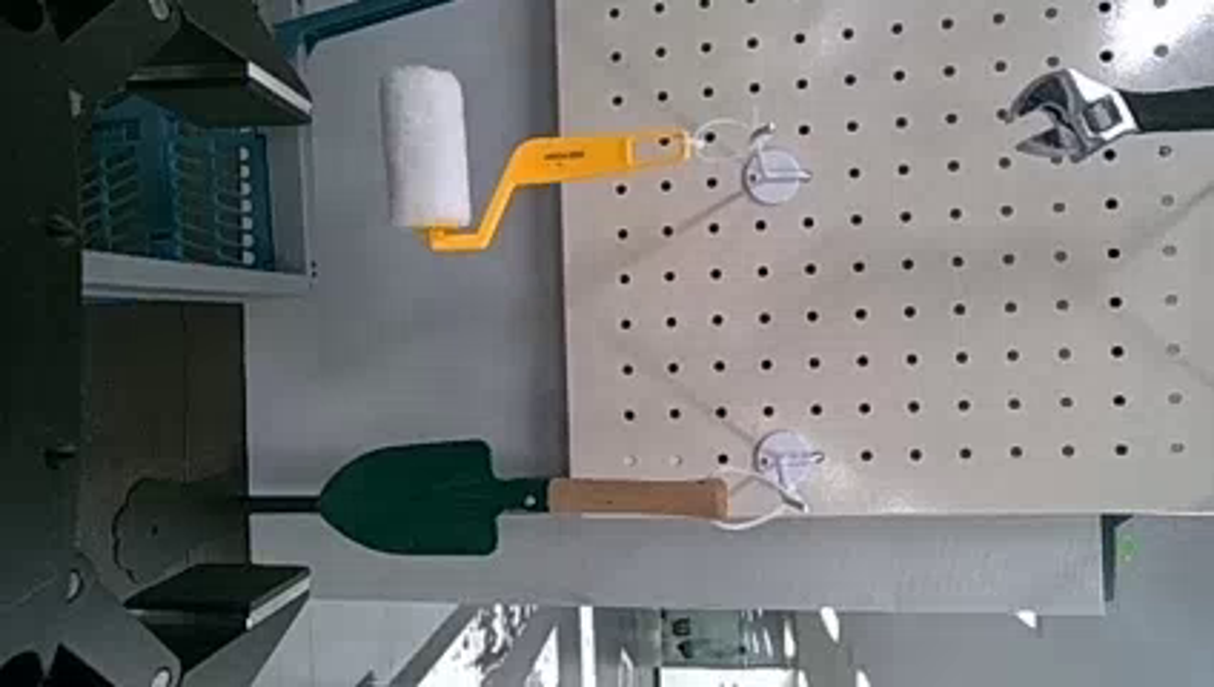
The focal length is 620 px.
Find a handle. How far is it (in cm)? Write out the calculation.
Position in the image: (694, 499)
Edge pixels: (548, 499), (725, 499)
Size in the image = 725 − 548 = 177 px
Real size ≈ 9.0 cm
Depth = focal length × real size ÷ size in the image = 620 × 9.0 ÷ 177 = 31.5 cm
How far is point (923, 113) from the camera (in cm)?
37.4
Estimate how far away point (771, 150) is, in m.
0.39
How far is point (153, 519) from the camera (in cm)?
40.5
